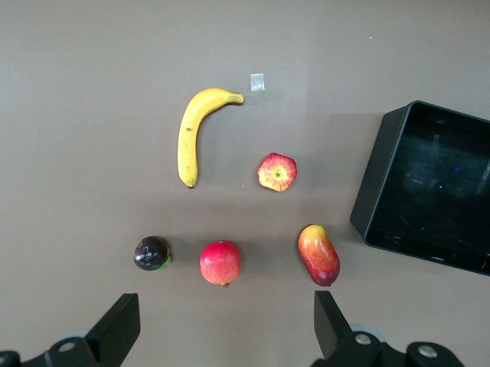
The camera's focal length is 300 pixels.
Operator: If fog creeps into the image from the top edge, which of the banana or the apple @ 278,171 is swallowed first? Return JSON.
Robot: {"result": "the banana"}
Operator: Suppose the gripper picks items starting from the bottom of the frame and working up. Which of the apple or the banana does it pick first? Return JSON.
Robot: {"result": "the apple"}
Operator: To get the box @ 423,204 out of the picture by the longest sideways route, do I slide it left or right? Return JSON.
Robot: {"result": "left"}
